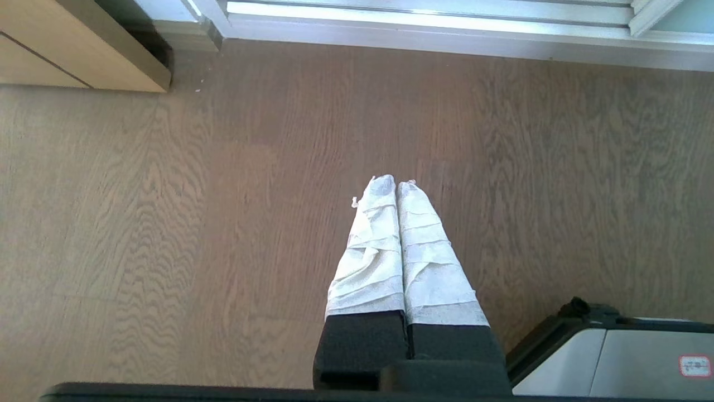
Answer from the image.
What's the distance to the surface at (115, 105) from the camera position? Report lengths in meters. 0.743m
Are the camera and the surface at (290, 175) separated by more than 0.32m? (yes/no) Yes
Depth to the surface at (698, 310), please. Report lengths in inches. 25.6in
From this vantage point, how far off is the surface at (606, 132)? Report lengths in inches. 27.7in
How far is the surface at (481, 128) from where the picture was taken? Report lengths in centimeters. 71.4cm
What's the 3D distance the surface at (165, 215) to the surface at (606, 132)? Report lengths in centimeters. 88.1cm
